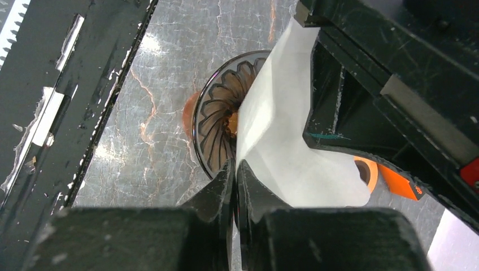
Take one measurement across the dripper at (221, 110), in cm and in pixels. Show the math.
True span ≈ 8.0 cm
Edge pixels: (202, 168), (240, 54)
Span in pixels = √((240 − 202)² + (168 − 54)²) = 120 px
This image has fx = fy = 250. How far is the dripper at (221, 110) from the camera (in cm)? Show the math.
Distance = focal length × true span ÷ span in pixels = 250 × 8.0 ÷ 120 = 16.7 cm
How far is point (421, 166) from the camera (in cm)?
8.2
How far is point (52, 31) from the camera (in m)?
0.289
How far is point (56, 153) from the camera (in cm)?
30.6
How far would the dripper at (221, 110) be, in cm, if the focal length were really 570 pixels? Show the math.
Distance = focal length × true span ÷ span in pixels = 570 × 8.0 ÷ 120 = 38.0 cm
